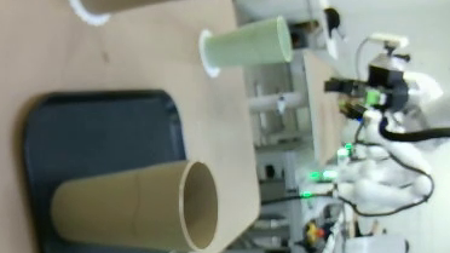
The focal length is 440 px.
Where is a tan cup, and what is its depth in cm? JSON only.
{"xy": [160, 206], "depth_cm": 37.2}
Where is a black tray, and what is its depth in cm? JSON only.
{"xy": [80, 133], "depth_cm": 50.0}
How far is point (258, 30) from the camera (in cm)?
76.7
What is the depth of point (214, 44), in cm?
82.2
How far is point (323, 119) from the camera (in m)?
2.237
